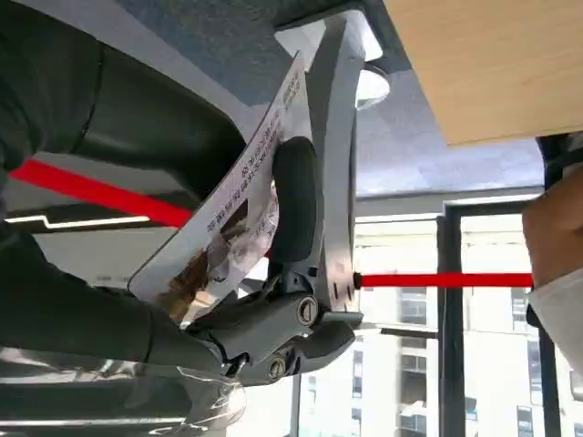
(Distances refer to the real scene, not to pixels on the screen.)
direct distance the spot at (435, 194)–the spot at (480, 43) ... 9.5 feet.
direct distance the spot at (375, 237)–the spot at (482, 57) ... 9.8 feet.
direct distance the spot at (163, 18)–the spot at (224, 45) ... 0.8 feet.
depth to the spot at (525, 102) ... 1.4 feet.
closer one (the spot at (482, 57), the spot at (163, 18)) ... The spot at (482, 57).
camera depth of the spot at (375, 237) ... 10.8 feet.
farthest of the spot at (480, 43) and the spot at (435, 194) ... The spot at (435, 194).
